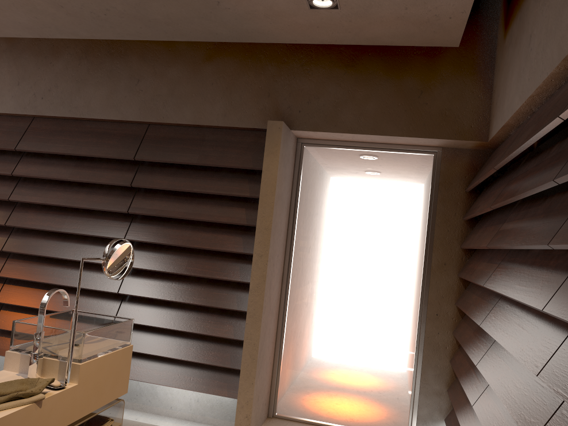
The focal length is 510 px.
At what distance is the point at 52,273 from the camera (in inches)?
146

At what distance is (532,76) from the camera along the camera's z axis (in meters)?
2.20

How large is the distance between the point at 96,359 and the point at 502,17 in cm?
295

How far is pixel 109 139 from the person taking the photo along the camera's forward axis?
147 inches

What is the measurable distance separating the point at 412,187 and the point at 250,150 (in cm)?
114

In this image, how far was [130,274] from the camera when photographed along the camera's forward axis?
3611 mm

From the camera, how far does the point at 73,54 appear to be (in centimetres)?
384

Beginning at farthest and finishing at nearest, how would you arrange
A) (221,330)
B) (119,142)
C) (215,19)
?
(119,142) > (221,330) > (215,19)

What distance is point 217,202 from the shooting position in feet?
11.5

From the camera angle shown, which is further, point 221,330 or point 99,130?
point 99,130

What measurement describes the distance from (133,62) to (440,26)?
2176mm

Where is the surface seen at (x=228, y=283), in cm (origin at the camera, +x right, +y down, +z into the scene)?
(-38, 48, 348)

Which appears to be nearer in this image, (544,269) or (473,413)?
(544,269)

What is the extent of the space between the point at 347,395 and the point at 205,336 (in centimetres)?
106

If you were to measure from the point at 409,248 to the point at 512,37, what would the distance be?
1.46m

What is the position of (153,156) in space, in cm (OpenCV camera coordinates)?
(-91, -40, 357)

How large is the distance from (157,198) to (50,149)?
0.91 meters

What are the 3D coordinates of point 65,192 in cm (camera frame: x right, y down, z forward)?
(-161, -15, 374)

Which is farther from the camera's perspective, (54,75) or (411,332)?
(54,75)

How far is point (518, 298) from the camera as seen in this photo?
1778 millimetres

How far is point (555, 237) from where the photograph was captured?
57.8 inches

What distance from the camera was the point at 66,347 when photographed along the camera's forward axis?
2.06m

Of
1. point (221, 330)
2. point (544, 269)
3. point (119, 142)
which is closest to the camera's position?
point (544, 269)
